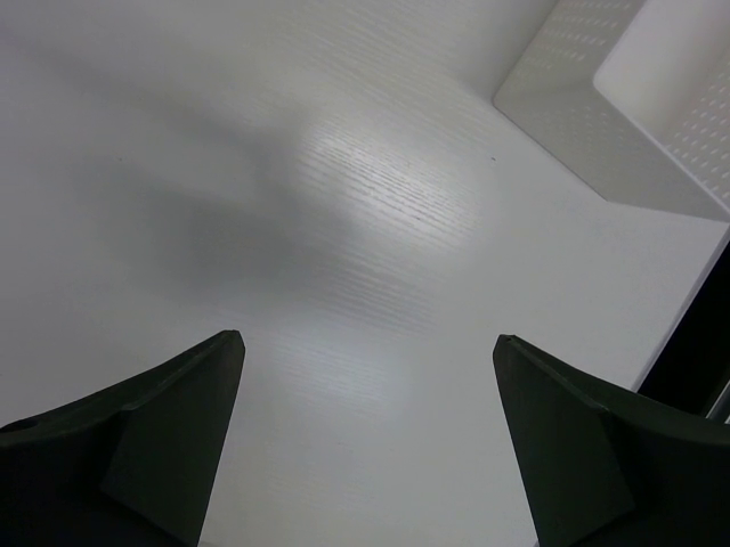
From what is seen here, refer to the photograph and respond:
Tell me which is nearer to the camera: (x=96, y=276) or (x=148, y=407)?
(x=148, y=407)

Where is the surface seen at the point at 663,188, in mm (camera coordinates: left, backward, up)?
(-160, -246, 50)

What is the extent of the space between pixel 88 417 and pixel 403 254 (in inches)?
9.39

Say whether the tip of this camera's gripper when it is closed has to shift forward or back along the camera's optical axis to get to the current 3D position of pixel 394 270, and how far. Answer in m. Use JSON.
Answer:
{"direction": "forward", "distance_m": 0.155}

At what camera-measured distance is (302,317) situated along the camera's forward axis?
11.83 inches

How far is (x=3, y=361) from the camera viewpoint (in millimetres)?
272

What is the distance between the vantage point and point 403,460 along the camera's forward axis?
1.146ft

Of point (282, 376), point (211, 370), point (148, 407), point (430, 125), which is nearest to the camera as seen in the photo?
point (148, 407)

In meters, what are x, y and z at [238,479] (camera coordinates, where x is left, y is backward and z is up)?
(0.098, -0.326, -0.147)

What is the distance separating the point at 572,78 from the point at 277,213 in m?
0.176

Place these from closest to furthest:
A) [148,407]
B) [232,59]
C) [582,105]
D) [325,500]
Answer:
[148,407] → [582,105] → [232,59] → [325,500]

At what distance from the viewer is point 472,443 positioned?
0.357 meters

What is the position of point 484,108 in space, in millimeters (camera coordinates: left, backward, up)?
(-71, -284, 108)

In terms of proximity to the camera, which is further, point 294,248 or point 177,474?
point 294,248

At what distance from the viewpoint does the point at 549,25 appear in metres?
0.267

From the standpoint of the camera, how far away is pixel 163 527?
93mm

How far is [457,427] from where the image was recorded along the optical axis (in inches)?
13.78

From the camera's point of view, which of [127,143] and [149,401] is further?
[127,143]

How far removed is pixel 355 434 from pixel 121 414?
27.3cm

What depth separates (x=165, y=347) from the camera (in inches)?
11.37

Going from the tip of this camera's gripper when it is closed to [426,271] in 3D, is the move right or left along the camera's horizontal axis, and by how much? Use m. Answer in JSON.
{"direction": "right", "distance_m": 0.039}

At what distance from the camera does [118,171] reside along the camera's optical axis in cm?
25.5

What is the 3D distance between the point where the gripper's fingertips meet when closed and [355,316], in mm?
159

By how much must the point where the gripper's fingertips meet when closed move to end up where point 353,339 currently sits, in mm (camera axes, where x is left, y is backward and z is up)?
(11, -163, -20)

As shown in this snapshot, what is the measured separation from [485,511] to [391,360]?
0.566 ft

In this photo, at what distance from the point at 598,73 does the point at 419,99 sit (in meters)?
0.110

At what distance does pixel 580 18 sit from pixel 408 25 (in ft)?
0.306
